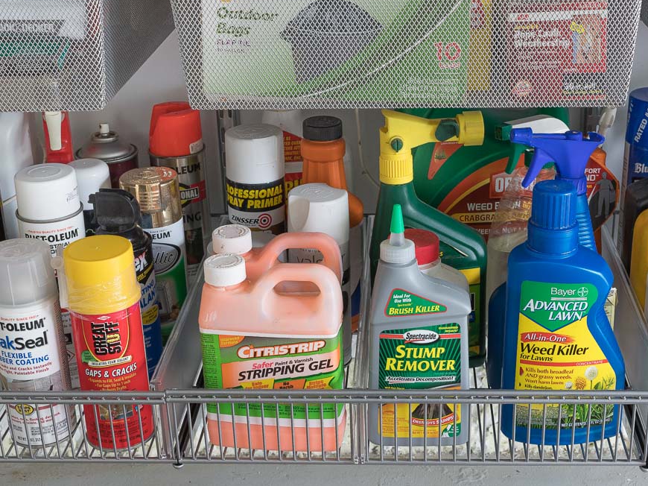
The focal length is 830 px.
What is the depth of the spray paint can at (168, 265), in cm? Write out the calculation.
Edge pixels: (123, 173), (169, 335)
Real size ≈ 20.3 cm
Apparent size = √((169 - 123)² + (335 - 173)²) = 168 px
Depth = focal length × real size / apparent size = 830 × 20.3 / 168 = 100.3 cm
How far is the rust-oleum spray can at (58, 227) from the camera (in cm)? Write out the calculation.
Edge pixels: (44, 162), (74, 388)
Real size ≈ 25.2 cm
Apparent size = √((74 - 44)² + (388 - 162)²) = 228 px
Depth = focal length × real size / apparent size = 830 × 25.2 / 228 = 91.7 cm
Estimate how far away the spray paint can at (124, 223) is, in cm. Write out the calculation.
Edge pixels: (97, 191), (159, 360)
Real size ≈ 20.1 cm
Apparent size = √((159 - 97)² + (360 - 191)²) = 180 px
Depth = focal length × real size / apparent size = 830 × 20.1 / 180 = 92.7 cm
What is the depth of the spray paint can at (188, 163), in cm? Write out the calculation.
Edge pixels: (175, 101), (189, 280)
Real size ≈ 24.2 cm
Apparent size = √((189 - 175)² + (280 - 101)²) = 180 px
Depth = focal length × real size / apparent size = 830 × 24.2 / 180 = 111.6 cm
